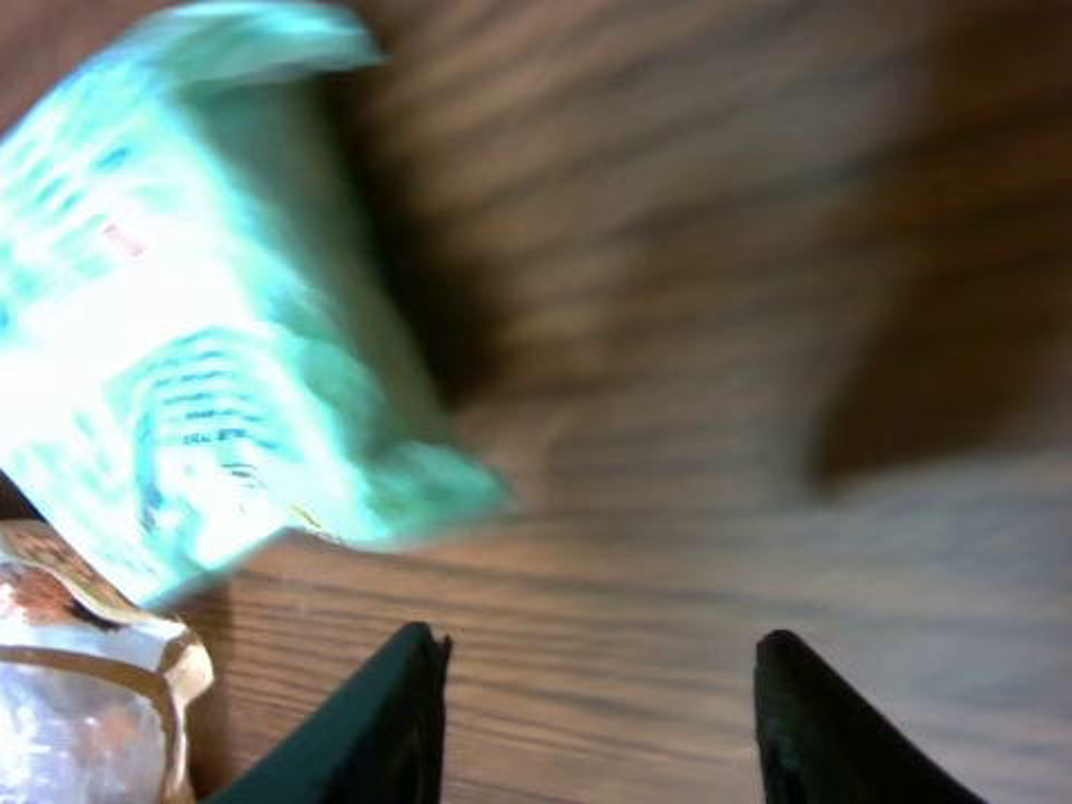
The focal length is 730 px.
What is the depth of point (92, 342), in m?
0.114
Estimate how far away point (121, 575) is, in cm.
14.0
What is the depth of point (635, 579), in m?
0.128
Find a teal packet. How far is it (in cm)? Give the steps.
Position in the image: (161, 333)
Endpoints: (105, 49), (248, 549)
Span in pixels = sqrt((248 - 105)^2 + (549 - 49)^2) = 520 px
Physical span: about 8.1 cm
Depth = focal length * physical span / span in pixels = 730 * 8.1 / 520 = 11.4 cm
